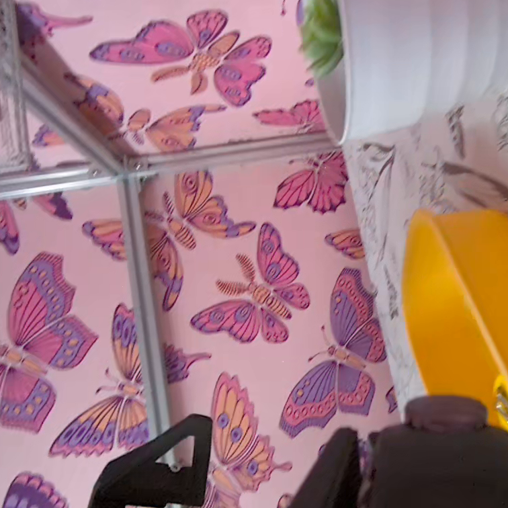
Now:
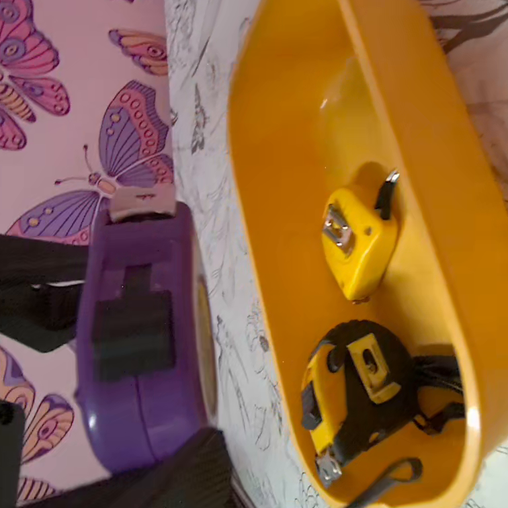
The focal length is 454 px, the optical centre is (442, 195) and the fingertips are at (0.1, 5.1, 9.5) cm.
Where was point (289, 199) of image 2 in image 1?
[458, 373]
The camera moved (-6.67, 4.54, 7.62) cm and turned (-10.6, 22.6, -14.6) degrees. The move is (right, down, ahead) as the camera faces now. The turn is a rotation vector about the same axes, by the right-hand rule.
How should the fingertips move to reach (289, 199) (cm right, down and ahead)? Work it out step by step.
Match in image 1: (458, 373)
Lens distortion: small, but non-square pixels can throw off triangulation
Depth: about 30.4 cm
Right of the camera = (x - centre x) * depth / focal length = (289 - 442) * 30.4 / 454 = -10.2 cm
Down from the camera = (y - centre y) * depth / focal length = (199 - 195) * 30.4 / 454 = 0.3 cm
Offset = (right, down, depth) - fingertips = (-10.2, 0.3, 30.4) - (0.1, 5.1, 9.5) = (-10.3, -4.8, 20.9) cm
Between the fingers? no
